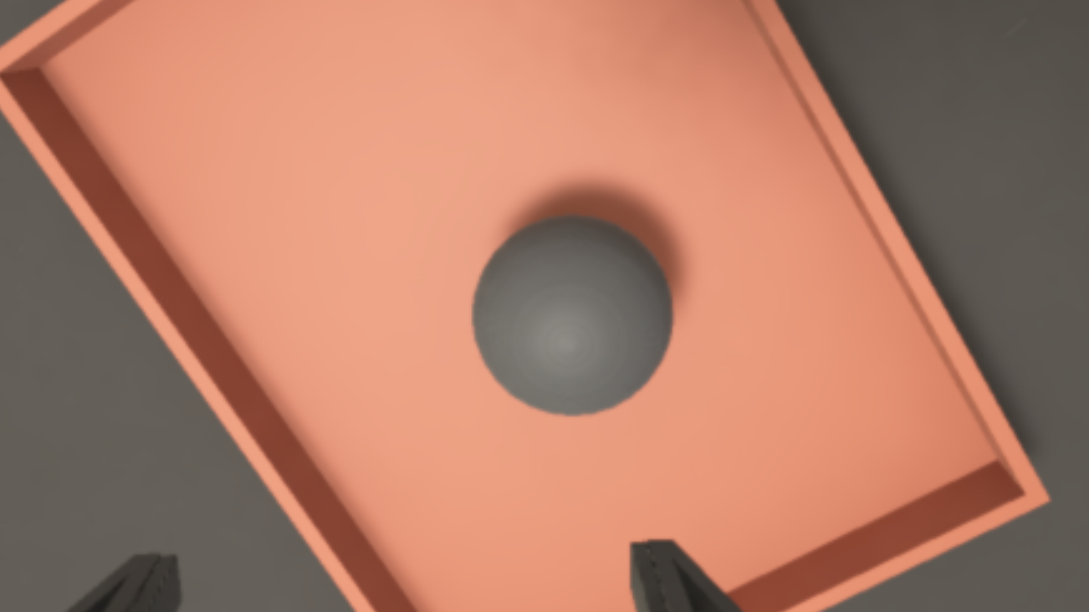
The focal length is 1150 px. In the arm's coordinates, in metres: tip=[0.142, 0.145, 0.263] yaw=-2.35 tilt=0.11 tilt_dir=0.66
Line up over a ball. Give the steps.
Ball: at (573, 314)
Spot straight below the gripper: (540, 177)
Offset right in the picture ≈ 0.013 m
Offset up in the picture ≈ -0.032 m
Picture right, in the arm's axes = (cos(yaw), sin(yaw)) = (cos(-2.35), sin(-2.35)) = (-0.703, -0.711)
Picture up, in the arm's axes = (-sin(yaw), cos(yaw)) = (0.711, -0.703)
Move = offset right × picture right + offset up × picture up = 0.013 × (-0.703, -0.711) + (-0.032) × (0.711, -0.703) = (-0.032, 0.013) m
New position = tip + move = (0.142, 0.145) + (-0.032, 0.013) = (0.110, 0.158) m
Distance to move = √((-0.032)² + 0.013²) = 0.035 m
Lined up already (within 0.02 m)? 0.035 ≥ 0.02, so no
